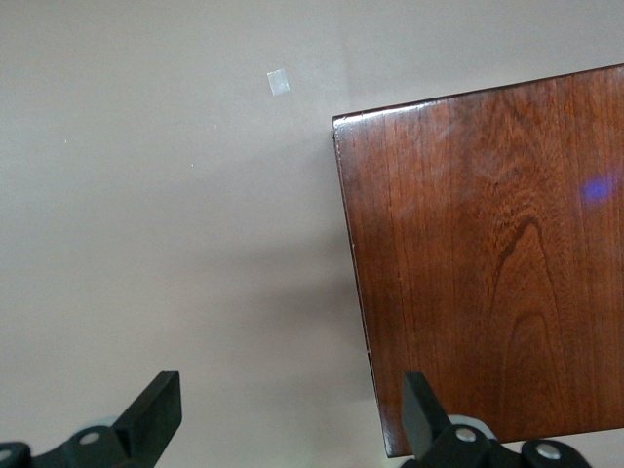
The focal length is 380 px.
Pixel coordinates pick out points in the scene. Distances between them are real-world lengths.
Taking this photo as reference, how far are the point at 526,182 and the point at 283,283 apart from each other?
355 mm

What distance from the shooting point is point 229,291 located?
1.881ft

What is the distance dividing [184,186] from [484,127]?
0.400 m

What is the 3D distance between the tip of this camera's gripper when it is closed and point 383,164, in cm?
21.4

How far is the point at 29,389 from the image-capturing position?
0.619 meters

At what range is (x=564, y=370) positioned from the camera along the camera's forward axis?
36.0 cm

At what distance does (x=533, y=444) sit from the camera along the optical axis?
99mm

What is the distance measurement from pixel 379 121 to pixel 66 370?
628 mm

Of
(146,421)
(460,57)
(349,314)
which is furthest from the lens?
(349,314)

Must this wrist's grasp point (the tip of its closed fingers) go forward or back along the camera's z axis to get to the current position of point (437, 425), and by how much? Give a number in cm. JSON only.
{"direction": "back", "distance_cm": 5.1}

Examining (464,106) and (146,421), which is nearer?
(146,421)

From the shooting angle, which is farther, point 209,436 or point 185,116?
point 209,436

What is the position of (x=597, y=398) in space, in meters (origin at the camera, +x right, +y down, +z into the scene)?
(0.275, 0.156, 0.365)

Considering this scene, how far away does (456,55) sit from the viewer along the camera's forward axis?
495 mm

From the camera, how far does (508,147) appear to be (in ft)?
1.042

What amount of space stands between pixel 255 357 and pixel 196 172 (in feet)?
0.978

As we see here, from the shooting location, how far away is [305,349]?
0.591 meters

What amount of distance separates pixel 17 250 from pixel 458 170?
631mm

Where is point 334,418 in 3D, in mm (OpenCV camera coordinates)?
(33, 295, 615)

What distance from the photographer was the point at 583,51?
19.23 inches

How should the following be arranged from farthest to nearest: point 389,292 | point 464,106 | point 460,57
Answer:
point 460,57 → point 389,292 → point 464,106

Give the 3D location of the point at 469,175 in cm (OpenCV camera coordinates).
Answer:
(13.3, -5.4, 32.3)

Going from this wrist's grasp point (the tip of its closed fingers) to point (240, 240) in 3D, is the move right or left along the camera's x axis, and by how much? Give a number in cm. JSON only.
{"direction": "left", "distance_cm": 9.9}

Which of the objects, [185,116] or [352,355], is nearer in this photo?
[185,116]

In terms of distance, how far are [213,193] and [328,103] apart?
205 millimetres

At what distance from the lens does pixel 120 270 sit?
57.1 cm

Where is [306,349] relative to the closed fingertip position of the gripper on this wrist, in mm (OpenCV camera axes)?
(-3, 112, 426)
